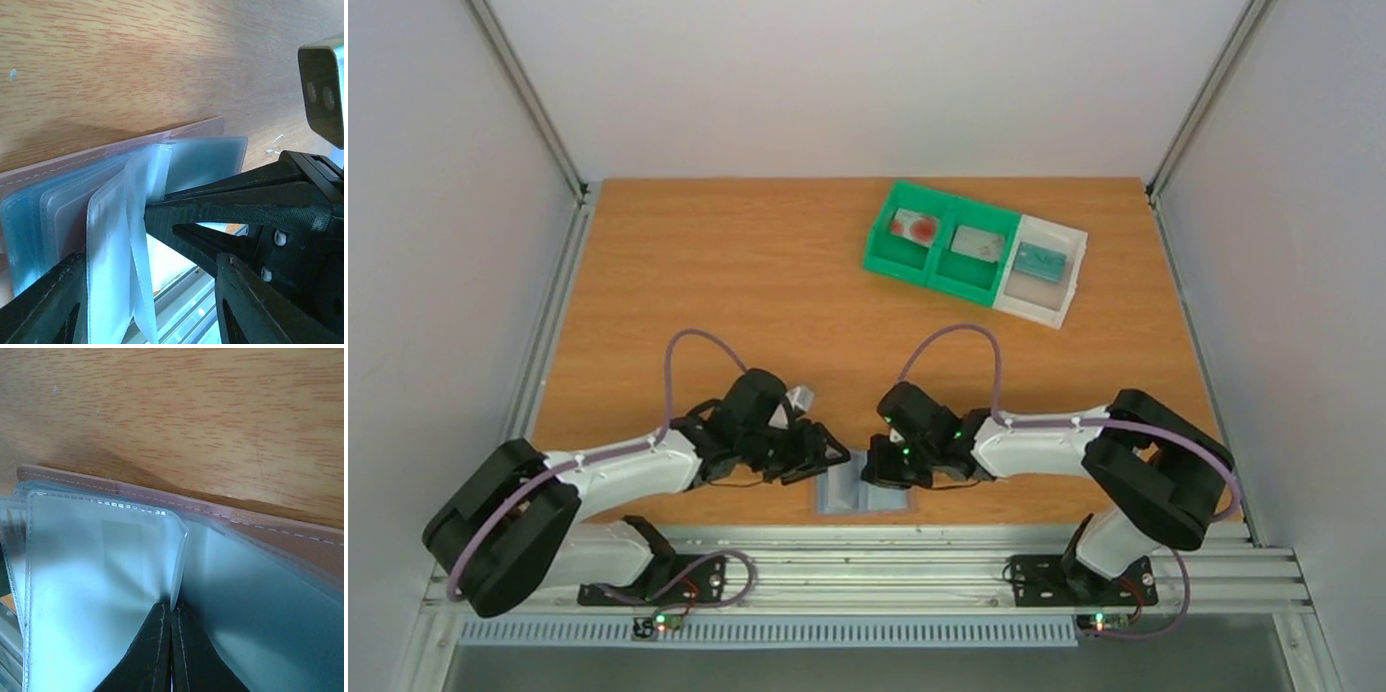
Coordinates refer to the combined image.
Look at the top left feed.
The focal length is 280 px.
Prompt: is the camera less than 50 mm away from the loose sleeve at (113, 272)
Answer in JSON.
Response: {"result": false}

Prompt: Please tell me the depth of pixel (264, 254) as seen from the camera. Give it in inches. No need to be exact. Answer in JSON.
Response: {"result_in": 5}

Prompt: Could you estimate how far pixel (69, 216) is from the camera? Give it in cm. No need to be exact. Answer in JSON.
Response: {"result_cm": 10}

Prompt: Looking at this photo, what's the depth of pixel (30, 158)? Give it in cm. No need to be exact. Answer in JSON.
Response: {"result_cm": 9}

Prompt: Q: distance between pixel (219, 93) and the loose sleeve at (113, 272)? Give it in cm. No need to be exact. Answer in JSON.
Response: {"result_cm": 12}

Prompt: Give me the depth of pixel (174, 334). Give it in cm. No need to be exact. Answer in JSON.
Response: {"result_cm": 23}

